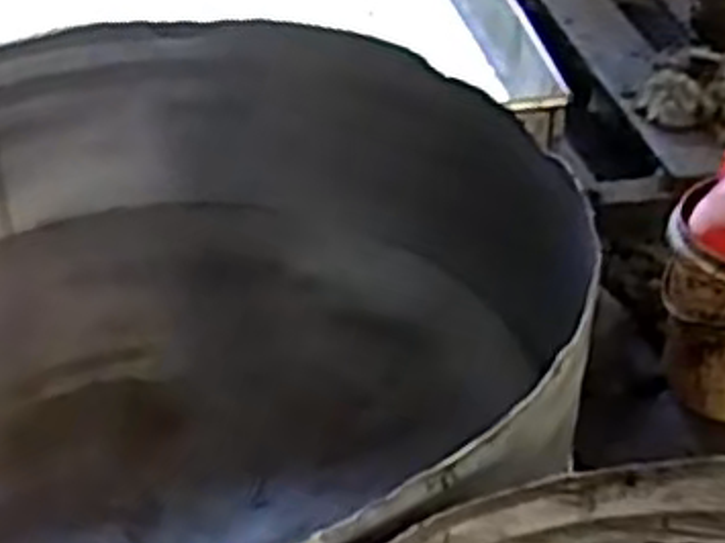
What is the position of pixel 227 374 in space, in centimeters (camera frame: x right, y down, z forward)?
(-11.1, 8.5, 97.0)

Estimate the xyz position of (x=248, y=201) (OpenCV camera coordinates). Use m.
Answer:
(-0.111, -0.067, 1.138)

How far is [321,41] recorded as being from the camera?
1.01m

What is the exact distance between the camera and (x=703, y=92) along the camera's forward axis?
1.41m

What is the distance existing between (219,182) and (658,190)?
0.51m

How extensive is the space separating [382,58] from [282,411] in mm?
305

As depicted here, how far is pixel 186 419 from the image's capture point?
91.0cm

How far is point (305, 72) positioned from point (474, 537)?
53.6 centimetres

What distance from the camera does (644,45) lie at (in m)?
1.53

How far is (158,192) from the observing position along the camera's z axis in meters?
1.12

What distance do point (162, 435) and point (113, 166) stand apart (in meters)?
0.31

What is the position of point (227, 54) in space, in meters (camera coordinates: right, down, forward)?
(-0.120, -0.191, 1.050)

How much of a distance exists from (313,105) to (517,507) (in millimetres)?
534

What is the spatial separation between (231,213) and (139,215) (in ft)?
0.29

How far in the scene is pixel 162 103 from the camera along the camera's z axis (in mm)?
1081

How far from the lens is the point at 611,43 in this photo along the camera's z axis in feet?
5.07

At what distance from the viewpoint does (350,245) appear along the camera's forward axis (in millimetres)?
1096

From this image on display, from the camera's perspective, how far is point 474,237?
3.508 ft
